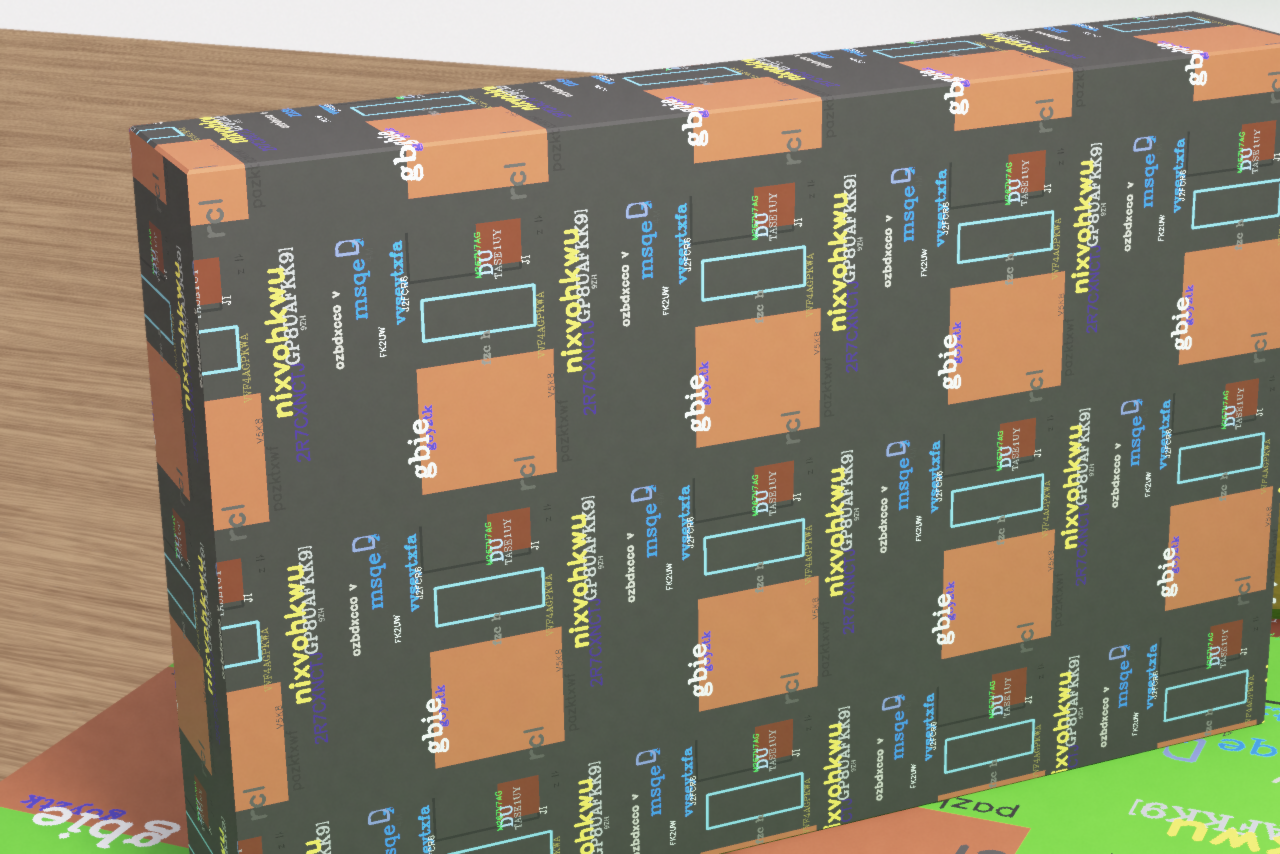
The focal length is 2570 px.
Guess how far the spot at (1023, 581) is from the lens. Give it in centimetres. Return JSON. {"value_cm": 69.2}
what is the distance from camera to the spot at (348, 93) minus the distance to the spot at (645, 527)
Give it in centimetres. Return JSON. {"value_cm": 500.9}
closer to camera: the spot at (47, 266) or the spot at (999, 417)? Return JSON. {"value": "spot at (999, 417)"}
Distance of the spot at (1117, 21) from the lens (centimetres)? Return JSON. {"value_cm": 70.9}
